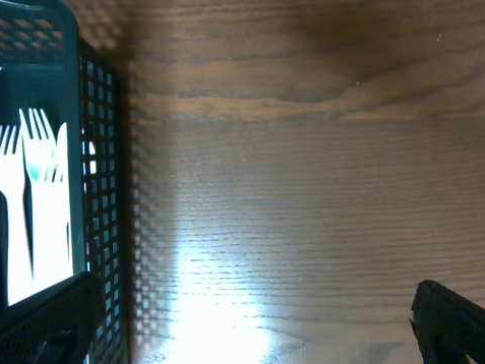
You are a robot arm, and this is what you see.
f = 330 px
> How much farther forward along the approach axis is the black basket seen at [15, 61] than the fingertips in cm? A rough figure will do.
19
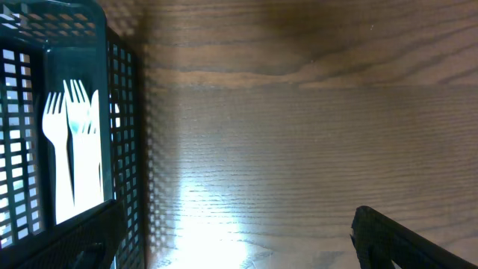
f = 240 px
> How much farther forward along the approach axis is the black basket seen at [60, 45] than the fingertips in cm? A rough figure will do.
19
